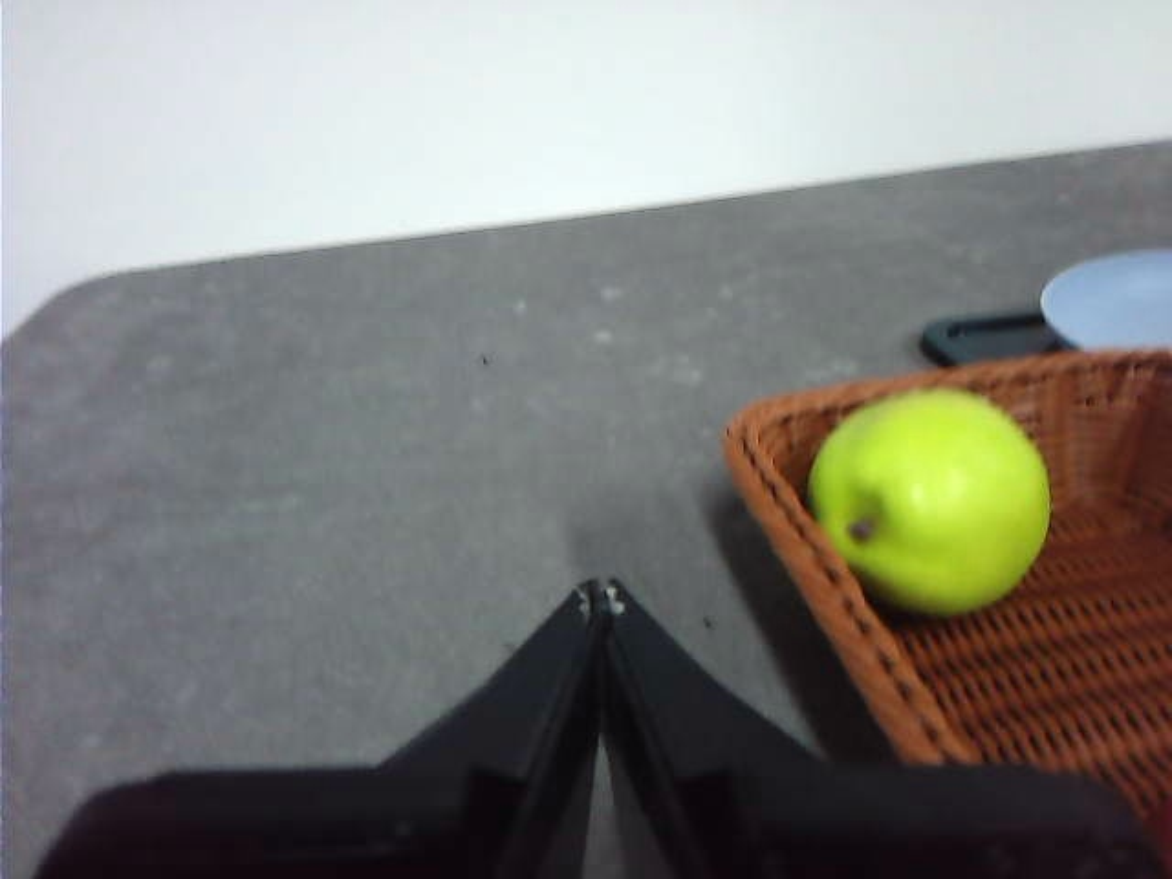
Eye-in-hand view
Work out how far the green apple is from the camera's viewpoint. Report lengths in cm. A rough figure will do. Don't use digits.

Twenty-five centimetres

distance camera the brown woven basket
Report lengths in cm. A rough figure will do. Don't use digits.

Twenty-six centimetres

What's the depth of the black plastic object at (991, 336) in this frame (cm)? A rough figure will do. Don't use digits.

Forty-nine centimetres

